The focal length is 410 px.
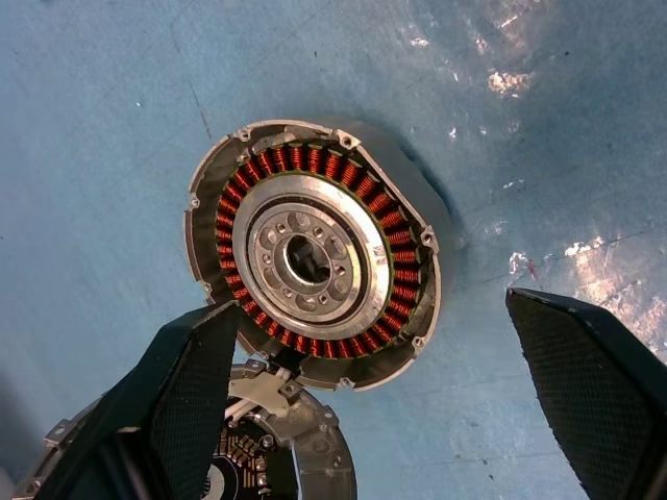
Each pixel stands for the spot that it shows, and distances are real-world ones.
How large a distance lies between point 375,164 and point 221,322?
58mm

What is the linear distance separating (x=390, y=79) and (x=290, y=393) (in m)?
0.111

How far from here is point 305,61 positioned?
0.142 meters

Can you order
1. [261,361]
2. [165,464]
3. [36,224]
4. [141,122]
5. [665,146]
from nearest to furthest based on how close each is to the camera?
[165,464], [665,146], [261,361], [141,122], [36,224]

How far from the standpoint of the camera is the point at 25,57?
201 mm

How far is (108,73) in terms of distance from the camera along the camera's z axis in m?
0.187

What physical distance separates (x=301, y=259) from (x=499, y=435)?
11.0cm

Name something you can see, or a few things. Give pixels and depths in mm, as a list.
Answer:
- motor housing (313,266): 142 mm
- lid (267,474): 137 mm

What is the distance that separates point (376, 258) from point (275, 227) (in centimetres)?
3.6

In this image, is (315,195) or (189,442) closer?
(189,442)

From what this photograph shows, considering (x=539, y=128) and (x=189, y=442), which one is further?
(x=539, y=128)

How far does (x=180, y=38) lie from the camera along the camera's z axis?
163mm

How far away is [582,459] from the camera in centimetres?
7.5

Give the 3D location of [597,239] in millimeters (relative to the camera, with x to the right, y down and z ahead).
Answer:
(79, -5, 122)

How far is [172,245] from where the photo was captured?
0.218 m

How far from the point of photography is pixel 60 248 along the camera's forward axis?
26.7 centimetres

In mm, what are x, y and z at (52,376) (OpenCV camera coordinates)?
(-244, 104, 351)

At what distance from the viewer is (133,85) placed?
0.606ft
